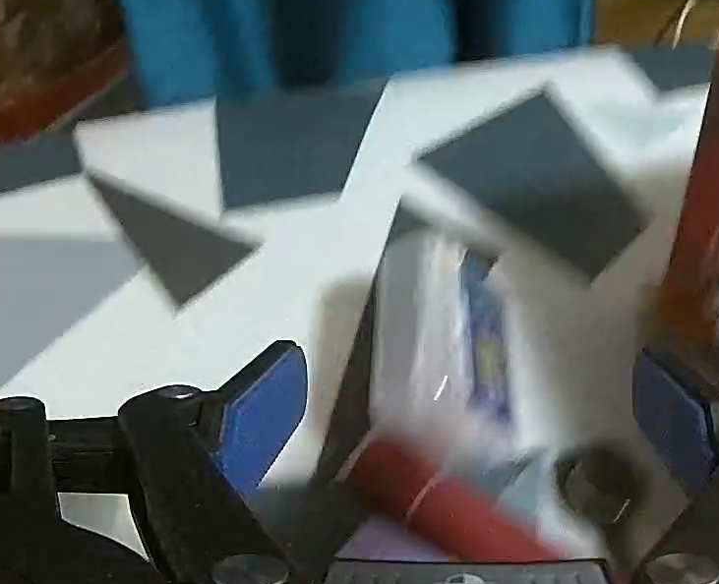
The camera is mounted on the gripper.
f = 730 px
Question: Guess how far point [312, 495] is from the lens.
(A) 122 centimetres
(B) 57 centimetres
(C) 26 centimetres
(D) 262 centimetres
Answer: (C)

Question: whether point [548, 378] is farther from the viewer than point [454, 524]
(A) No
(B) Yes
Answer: (B)

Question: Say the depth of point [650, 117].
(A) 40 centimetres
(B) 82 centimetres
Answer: (A)

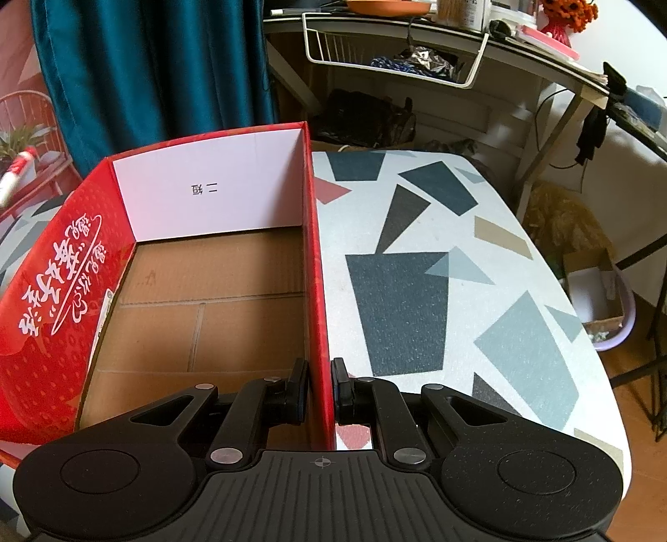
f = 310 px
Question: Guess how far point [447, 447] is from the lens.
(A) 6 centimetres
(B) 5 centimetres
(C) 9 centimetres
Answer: (A)

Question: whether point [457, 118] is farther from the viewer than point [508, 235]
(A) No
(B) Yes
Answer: (B)

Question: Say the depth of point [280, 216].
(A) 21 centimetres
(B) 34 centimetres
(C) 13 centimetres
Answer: (B)

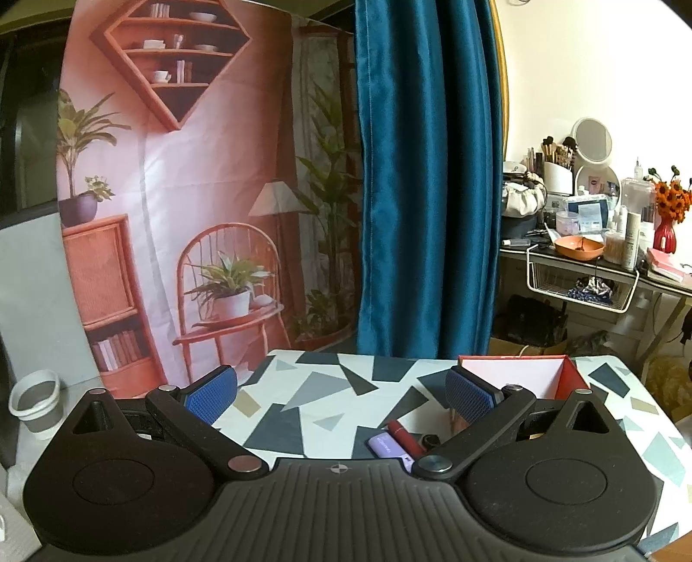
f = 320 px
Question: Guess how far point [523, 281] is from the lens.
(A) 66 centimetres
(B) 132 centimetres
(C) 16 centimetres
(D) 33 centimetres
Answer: (B)

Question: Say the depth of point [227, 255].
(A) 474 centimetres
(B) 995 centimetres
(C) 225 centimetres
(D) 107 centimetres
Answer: (D)

